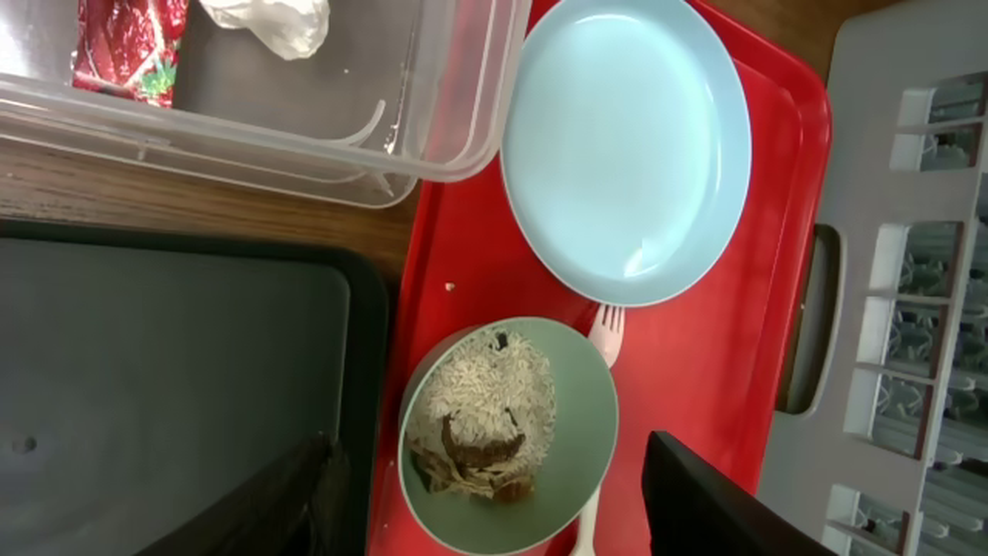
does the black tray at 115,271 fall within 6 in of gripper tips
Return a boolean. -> false
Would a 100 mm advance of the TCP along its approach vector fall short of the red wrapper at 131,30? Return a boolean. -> true
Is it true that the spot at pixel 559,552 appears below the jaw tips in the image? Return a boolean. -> true
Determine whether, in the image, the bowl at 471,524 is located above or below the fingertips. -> below
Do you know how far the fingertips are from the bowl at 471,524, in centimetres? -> 17.9
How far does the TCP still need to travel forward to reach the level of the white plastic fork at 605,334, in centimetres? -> 19.5
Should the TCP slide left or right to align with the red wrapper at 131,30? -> left
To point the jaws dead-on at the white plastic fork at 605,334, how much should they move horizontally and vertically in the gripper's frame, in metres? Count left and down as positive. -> -0.070, 0.096
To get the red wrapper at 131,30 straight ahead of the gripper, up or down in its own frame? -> up
